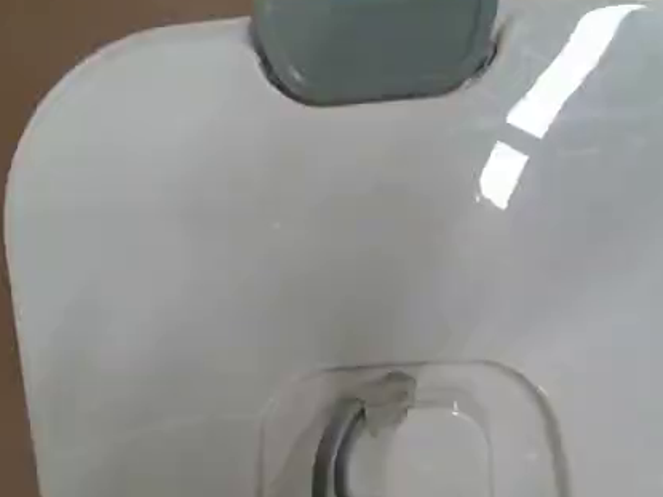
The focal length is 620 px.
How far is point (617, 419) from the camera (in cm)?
17.0
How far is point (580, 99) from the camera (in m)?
0.154
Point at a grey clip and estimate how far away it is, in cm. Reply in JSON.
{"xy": [393, 40], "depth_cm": 15.3}
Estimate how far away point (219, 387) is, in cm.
17.7
